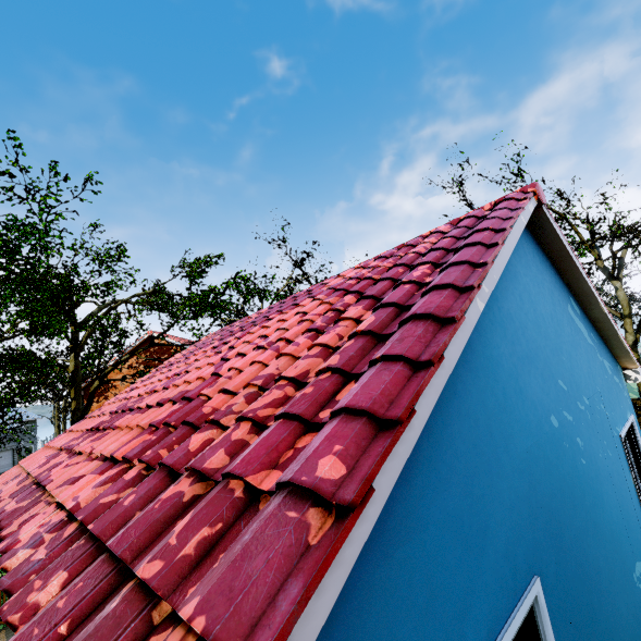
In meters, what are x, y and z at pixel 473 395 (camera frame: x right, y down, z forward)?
(1.30, 0.63, 2.90)

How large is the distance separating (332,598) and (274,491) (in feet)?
1.84

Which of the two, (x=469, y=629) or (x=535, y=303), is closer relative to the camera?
(x=469, y=629)

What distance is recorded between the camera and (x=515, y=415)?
11.1 feet

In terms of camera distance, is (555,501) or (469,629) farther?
(555,501)

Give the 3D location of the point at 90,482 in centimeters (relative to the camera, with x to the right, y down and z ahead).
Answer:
(-231, 164, 360)

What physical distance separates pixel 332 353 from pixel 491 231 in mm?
2188

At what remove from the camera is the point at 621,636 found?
390 cm

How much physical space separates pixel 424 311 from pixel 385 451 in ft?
3.95

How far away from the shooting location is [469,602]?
2218 millimetres

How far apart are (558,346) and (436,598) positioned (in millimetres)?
4242

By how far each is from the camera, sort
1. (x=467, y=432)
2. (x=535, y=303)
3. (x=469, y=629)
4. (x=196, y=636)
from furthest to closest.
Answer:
1. (x=535, y=303)
2. (x=467, y=432)
3. (x=469, y=629)
4. (x=196, y=636)

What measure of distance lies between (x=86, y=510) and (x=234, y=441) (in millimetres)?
1392

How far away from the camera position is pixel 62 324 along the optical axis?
14121 millimetres

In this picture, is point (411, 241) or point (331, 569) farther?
point (411, 241)

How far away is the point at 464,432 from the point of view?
2659 mm

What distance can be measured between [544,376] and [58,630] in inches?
190

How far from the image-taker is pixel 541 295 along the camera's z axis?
500 cm

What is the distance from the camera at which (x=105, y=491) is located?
9.50 ft

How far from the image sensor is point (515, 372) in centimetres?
363

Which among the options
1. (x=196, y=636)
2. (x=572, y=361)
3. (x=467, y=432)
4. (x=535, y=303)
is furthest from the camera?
(x=572, y=361)

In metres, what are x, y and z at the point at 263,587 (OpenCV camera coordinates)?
(-0.19, 0.91, 1.20)

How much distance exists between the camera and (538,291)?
494 cm
